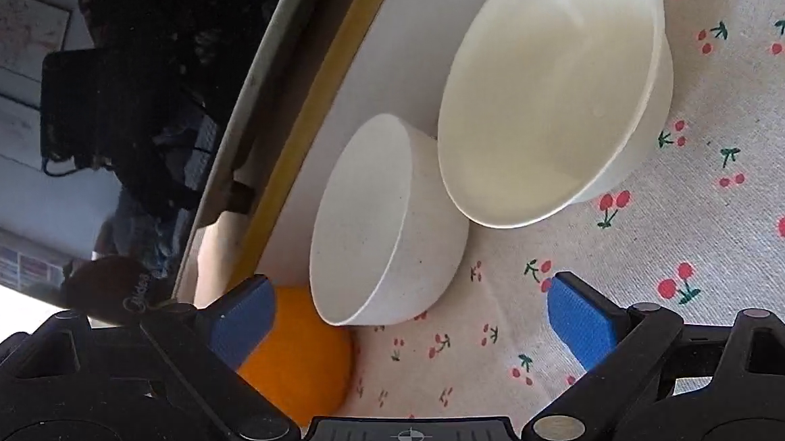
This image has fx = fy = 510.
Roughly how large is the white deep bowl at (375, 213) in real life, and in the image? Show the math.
Real size: about 9.3 cm
Edge pixels: (364, 324), (419, 131)
Size in pixels = sqrt((419 - 364)^2 + (324 - 131)^2) = 201 px
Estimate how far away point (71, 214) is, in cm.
24.6
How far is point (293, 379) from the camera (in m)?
0.272
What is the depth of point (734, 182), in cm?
13.2
